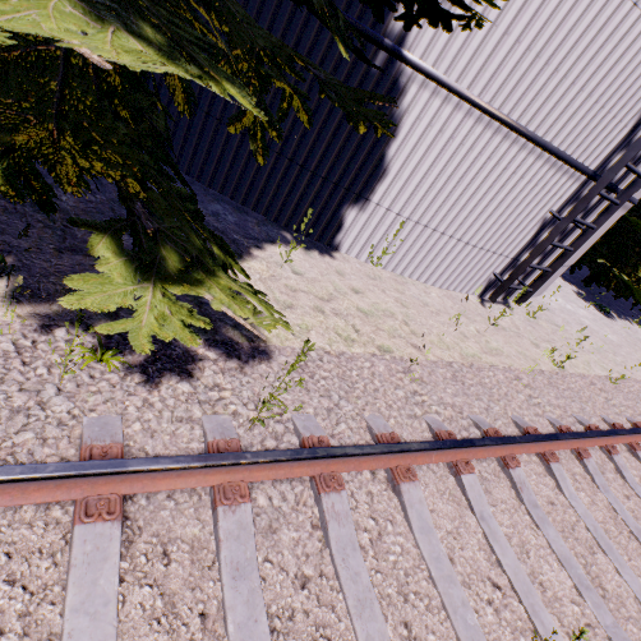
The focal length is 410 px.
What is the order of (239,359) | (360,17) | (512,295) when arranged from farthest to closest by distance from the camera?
1. (512,295)
2. (360,17)
3. (239,359)

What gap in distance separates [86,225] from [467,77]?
189 inches

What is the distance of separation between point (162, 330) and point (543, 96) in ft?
18.7

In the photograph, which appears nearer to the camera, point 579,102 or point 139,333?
point 139,333

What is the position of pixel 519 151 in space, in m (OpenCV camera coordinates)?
(2.89, -2.48, 5.77)

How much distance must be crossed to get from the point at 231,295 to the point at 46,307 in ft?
5.02

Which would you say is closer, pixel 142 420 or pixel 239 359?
pixel 142 420

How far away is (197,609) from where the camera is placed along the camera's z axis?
2.32 m

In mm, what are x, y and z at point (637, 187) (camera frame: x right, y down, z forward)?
(5251, -2234, 6629)

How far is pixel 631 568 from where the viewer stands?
4.30 m

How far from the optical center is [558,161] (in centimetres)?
607

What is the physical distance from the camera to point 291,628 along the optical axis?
2491mm

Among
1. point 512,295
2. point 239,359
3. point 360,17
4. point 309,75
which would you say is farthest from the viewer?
point 512,295

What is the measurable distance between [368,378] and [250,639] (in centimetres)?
258

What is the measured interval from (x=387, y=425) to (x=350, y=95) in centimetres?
373

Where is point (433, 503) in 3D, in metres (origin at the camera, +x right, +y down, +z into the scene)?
(0.96, 1.54, 3.63)

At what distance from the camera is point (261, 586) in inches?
99.1

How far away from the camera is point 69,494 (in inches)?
89.6

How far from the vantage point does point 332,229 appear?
6296 millimetres

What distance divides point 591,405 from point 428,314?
9.67 ft

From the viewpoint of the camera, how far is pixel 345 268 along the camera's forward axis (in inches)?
246

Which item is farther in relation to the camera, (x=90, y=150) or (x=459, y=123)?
(x=459, y=123)

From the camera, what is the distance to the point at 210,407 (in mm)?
3206
